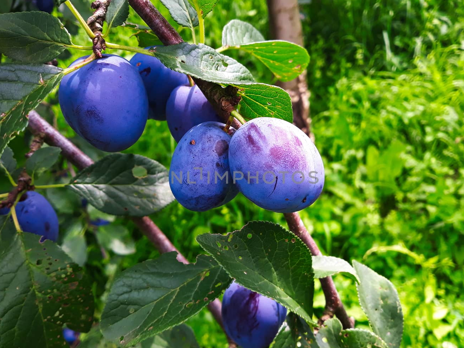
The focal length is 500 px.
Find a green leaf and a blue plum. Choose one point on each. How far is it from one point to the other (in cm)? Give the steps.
Green leaf: pixel (36, 302), depth ~ 28.0 cm
Blue plum: pixel (276, 165), depth ~ 20.6 cm
Difference across the image ~ 15.0 cm
Depth difference = 28.0 - 20.6 = 7.4 cm
Total distance = sqrt(difference across the image**2 + depth difference**2) = sqrt(15.0**2 + 7.4**2) = 16.7 cm
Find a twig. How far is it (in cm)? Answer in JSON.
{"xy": [101, 15], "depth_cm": 22.5}
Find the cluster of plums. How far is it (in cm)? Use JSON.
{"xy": [197, 132], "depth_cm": 22.3}
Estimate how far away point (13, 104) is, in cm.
21.0
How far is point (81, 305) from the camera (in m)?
0.291
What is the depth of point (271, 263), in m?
0.250
